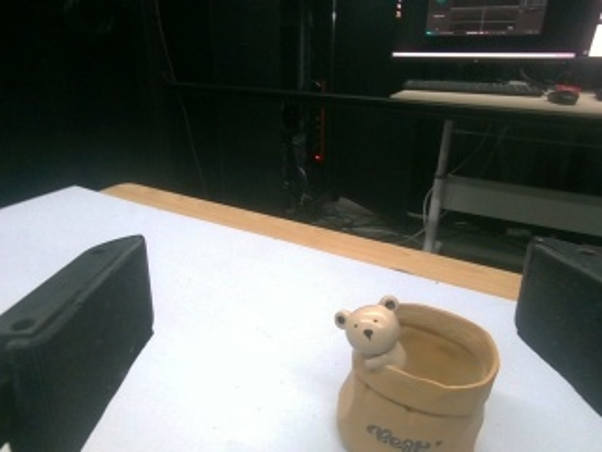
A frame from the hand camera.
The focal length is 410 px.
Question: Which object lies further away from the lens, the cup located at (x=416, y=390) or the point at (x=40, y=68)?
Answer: The point at (x=40, y=68)

